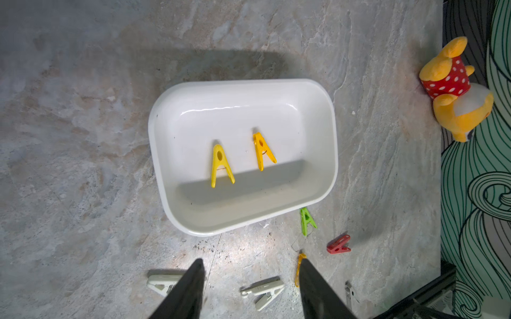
(1) Please estimate the real-world length of the white storage box at [246, 90], taking its longest visible dimension. Measure in inches. Roughly is fine. Digits only.
Solution: 10
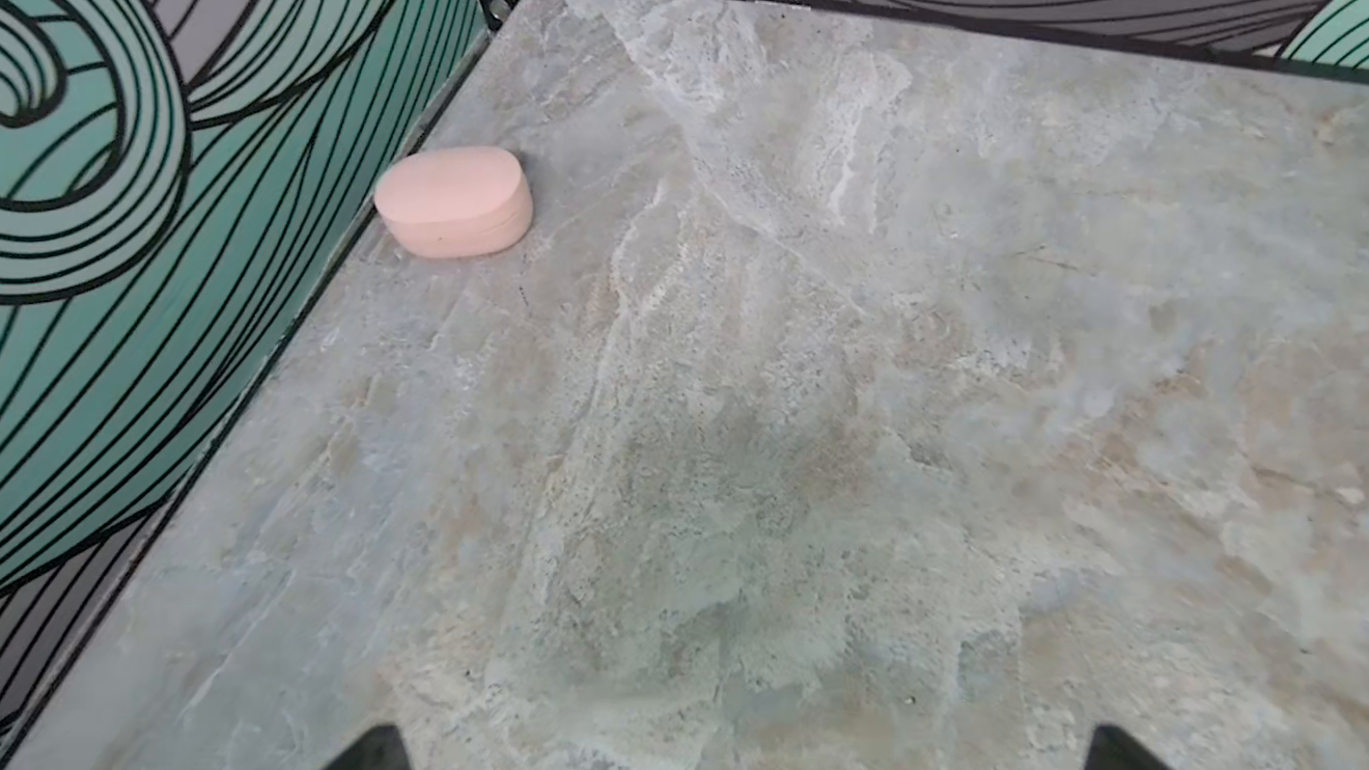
(2) Please estimate the real-world length of the pink oval case at [454, 203], taking its longest visible dimension. Measure in inches. Roughly is fine. Digits only.
Solution: 2
